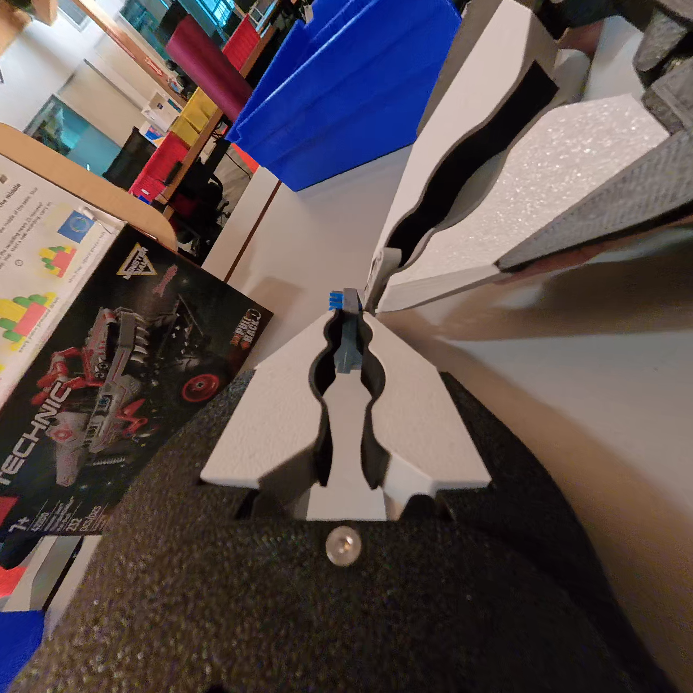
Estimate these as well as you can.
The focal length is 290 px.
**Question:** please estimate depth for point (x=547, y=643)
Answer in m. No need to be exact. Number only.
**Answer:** 0.04

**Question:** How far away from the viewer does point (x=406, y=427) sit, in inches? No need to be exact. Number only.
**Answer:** 3

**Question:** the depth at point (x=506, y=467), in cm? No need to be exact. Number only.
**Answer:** 7

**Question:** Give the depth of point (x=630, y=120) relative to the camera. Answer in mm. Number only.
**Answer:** 63

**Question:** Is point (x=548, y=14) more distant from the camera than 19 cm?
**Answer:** No.

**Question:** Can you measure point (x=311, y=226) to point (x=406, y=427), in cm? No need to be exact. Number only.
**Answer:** 32

